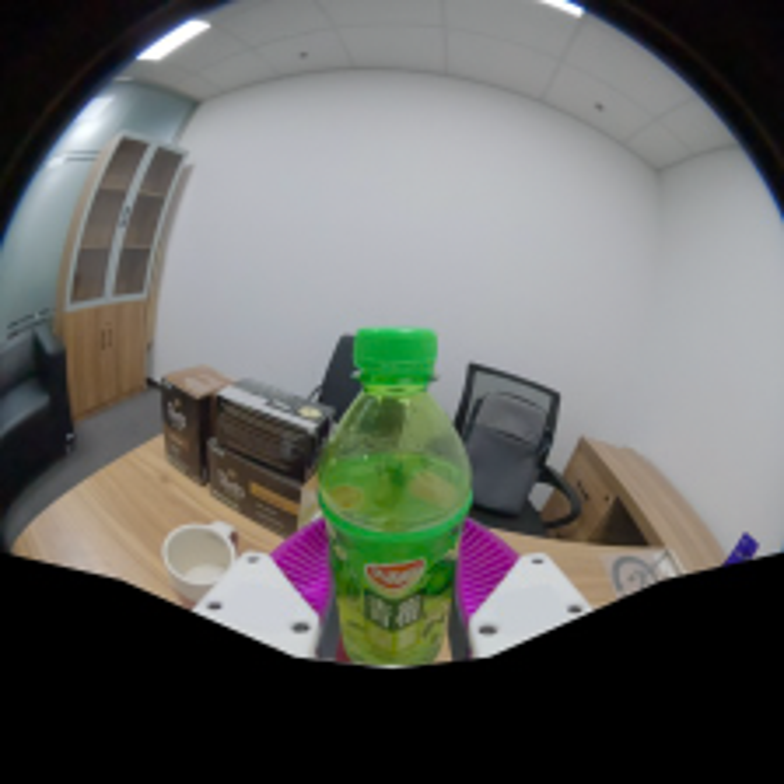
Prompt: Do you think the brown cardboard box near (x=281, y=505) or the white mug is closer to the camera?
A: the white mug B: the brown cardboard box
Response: A

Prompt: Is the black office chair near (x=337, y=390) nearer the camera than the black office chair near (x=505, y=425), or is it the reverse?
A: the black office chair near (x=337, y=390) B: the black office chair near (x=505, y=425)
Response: B

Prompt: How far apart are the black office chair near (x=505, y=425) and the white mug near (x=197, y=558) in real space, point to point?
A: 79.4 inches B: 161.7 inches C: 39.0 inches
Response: C

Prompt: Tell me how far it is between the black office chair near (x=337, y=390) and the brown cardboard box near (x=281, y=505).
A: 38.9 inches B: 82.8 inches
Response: A

